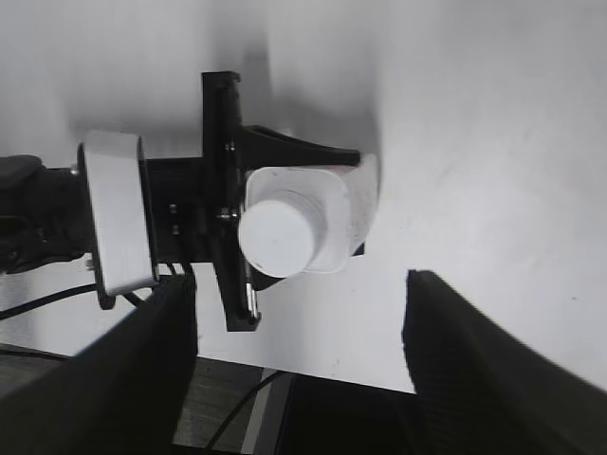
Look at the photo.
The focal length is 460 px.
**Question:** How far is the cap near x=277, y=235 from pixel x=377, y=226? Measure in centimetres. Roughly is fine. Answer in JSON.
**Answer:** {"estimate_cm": 13}

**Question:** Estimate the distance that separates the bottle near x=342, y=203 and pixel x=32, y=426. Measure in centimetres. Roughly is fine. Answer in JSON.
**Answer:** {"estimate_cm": 18}

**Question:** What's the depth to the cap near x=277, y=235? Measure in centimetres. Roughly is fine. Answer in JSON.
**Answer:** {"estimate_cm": 21}

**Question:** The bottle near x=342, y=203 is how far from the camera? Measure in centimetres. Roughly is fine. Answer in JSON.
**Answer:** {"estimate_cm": 23}

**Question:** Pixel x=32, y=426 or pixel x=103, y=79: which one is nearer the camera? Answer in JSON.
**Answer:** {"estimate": "pixel x=32, y=426"}

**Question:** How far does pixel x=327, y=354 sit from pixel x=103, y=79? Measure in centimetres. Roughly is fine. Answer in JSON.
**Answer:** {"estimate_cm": 28}

